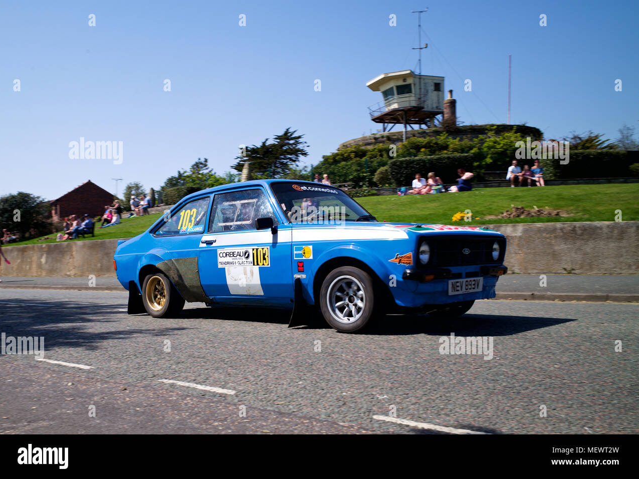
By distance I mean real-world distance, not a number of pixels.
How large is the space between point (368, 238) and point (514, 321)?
2.40 meters

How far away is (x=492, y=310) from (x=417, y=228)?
9.89 ft

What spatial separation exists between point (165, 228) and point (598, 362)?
6021 mm

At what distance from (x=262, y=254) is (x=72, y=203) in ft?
256

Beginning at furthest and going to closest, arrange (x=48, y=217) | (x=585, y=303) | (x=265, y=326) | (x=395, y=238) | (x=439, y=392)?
(x=48, y=217), (x=585, y=303), (x=265, y=326), (x=395, y=238), (x=439, y=392)

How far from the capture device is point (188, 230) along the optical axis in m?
7.62

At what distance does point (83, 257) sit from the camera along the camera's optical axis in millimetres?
21056

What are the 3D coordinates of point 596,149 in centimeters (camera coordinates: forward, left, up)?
(2900, -1518, 497)

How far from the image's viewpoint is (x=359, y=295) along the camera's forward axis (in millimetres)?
5704

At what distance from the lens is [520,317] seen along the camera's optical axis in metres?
7.00

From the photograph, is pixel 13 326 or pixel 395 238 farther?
pixel 13 326

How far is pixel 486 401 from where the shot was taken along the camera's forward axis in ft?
11.5

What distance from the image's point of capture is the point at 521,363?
4.47m

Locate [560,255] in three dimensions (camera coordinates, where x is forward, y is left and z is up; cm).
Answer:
(1208, -551, -36)

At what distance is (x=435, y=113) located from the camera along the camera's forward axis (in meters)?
55.7

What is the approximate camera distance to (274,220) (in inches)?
260

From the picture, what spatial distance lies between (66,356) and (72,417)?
2188mm

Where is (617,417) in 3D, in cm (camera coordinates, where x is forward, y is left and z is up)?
(313, -176, -105)

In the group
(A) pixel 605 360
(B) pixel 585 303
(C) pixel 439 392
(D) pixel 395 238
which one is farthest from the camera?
(B) pixel 585 303

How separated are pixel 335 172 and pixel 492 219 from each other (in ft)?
53.5

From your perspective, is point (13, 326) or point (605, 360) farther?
point (13, 326)
